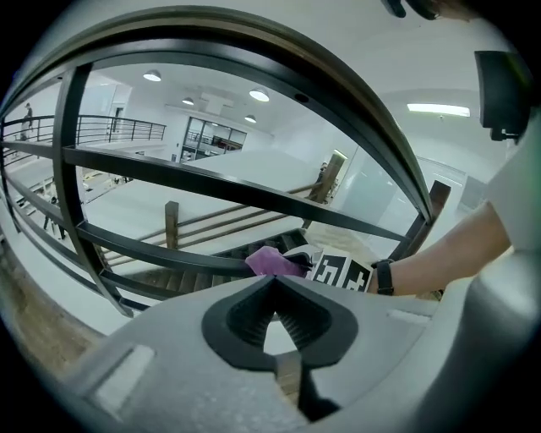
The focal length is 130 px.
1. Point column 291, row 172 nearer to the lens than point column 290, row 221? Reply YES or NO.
YES
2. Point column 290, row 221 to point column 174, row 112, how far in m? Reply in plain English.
Going straight from point column 290, row 221 to point column 174, row 112 covers 8.09 m.
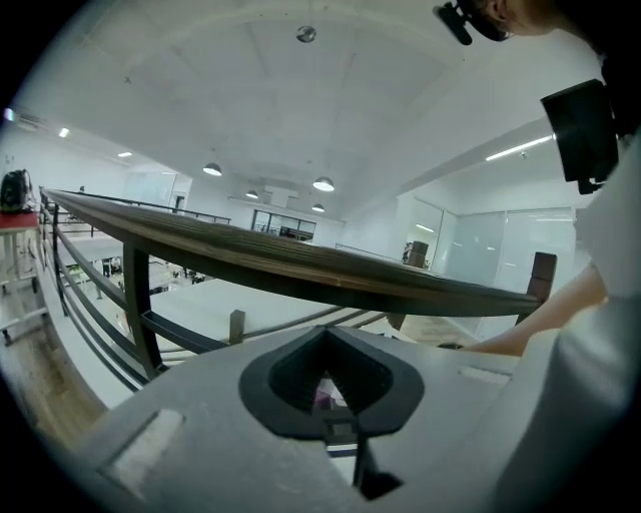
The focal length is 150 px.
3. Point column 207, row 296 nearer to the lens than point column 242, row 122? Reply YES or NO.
YES
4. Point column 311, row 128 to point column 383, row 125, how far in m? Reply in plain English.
Going straight from point column 311, row 128 to point column 383, row 125 covers 1.61 m.
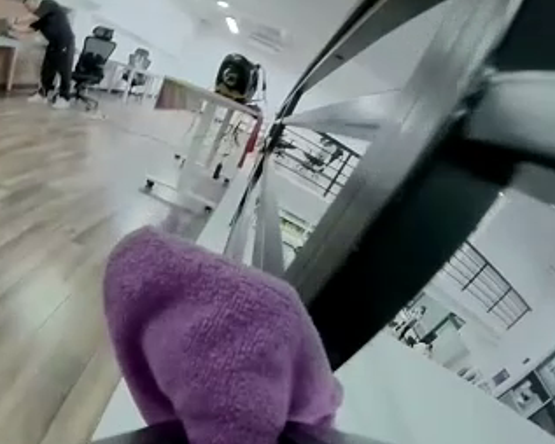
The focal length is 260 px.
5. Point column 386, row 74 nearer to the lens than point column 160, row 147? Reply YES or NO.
NO
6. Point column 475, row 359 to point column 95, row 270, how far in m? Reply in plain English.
Going straight from point column 475, row 359 to point column 95, row 270 covers 8.44 m.
